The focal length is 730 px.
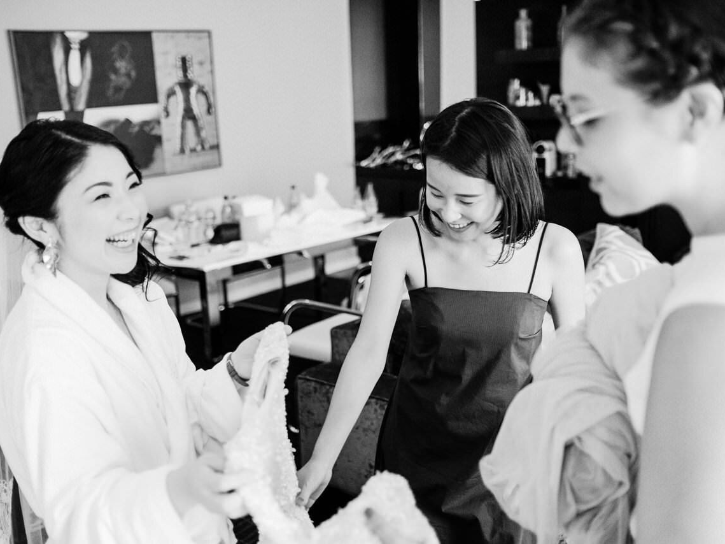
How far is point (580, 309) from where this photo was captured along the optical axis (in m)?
1.90

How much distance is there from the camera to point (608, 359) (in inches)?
34.8

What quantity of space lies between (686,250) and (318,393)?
11.1ft

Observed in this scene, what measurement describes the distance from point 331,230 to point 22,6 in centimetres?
270

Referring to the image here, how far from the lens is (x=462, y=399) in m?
1.81

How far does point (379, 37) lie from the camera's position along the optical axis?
25.9 feet

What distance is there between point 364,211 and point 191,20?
2182mm

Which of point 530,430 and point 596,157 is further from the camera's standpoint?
point 530,430

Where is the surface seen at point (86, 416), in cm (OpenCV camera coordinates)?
(-49, 25, 128)

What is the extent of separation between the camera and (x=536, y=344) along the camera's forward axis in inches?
72.4

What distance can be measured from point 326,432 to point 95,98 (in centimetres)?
473

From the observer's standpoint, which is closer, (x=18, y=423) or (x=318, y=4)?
(x=18, y=423)

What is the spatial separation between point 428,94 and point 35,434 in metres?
7.02

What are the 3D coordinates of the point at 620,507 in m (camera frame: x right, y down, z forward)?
(0.31, 0.29, 0.89)

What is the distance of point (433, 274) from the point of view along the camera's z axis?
1860 millimetres

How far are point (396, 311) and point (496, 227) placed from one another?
1.05 ft

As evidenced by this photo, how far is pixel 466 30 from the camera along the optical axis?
6898 mm

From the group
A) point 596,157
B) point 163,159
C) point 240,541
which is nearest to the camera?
point 596,157

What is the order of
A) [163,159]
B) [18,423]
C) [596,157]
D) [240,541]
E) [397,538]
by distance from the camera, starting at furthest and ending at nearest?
1. [163,159]
2. [240,541]
3. [18,423]
4. [397,538]
5. [596,157]

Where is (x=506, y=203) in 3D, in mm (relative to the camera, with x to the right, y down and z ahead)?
(342, -163, 1739)

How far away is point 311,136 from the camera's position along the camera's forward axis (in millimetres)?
7249

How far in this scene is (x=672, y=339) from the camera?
0.70 meters

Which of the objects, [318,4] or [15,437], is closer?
[15,437]
